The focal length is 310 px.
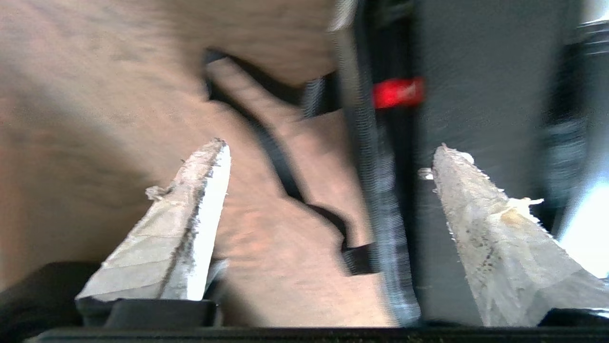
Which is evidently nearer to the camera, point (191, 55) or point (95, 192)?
point (191, 55)

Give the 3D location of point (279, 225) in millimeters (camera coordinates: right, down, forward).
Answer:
(-35, 67, 398)

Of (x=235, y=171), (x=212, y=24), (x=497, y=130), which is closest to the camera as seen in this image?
(x=497, y=130)

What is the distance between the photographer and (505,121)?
6.25 inches

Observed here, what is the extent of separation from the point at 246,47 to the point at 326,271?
0.962 ft

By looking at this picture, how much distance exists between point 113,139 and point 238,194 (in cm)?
17.5

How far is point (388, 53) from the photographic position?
0.520 feet

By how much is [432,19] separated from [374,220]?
116 mm

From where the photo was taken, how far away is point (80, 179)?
434 mm

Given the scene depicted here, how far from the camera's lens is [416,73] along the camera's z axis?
159 mm

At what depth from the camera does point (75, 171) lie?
0.43 m

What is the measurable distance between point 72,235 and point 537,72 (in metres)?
0.61

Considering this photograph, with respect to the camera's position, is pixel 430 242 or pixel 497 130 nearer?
pixel 497 130

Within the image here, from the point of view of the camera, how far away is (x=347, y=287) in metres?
0.42

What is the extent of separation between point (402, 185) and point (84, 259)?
0.55 metres

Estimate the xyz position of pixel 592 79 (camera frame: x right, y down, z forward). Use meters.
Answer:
(0.133, -0.044, 0.141)

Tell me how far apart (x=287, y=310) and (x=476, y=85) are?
1.356 ft

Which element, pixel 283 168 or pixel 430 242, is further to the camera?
pixel 283 168

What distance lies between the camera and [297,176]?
362 mm

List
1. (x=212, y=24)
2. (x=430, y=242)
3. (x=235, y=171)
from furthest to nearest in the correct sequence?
1. (x=235, y=171)
2. (x=212, y=24)
3. (x=430, y=242)

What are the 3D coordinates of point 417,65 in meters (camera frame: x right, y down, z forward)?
(0.057, -0.056, 0.158)

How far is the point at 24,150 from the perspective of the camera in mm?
431

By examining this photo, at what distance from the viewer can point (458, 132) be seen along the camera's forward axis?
167mm
